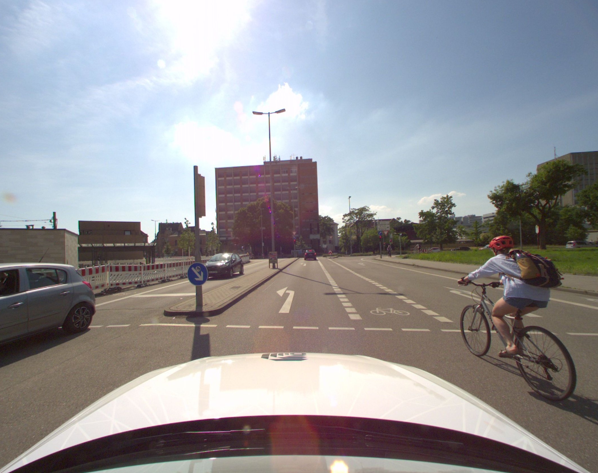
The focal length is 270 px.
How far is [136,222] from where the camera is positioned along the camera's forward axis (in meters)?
46.8

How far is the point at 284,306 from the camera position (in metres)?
7.41

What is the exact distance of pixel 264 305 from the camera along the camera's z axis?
24.7 ft

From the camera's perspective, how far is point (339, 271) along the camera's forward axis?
19.1 metres

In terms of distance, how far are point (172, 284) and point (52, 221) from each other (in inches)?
1141

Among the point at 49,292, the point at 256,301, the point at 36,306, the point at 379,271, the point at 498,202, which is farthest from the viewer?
the point at 498,202

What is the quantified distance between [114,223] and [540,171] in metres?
61.5

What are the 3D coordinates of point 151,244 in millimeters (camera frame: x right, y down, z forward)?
(-14285, 800, 25542)

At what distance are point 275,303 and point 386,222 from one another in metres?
34.6

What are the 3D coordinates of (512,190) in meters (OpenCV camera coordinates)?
(27.83, -5.81, 38.44)

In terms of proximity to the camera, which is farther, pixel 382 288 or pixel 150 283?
pixel 150 283

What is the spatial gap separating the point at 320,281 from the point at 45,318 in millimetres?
10391

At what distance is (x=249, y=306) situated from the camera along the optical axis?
7.36m

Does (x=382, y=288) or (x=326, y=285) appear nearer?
(x=382, y=288)

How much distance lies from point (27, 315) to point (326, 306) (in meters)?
6.00

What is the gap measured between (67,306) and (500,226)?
93316 mm

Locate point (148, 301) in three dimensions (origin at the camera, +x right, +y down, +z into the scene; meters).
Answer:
(-4.98, 2.11, 8.65)

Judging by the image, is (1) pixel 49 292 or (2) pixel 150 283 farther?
(2) pixel 150 283

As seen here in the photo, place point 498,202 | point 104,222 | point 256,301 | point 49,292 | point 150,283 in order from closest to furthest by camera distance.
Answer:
1. point 49,292
2. point 256,301
3. point 150,283
4. point 498,202
5. point 104,222

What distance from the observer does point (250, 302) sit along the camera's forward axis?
7.87 meters

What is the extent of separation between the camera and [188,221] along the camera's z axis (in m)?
32.9

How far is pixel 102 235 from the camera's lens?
144 ft

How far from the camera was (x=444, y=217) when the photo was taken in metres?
79.4
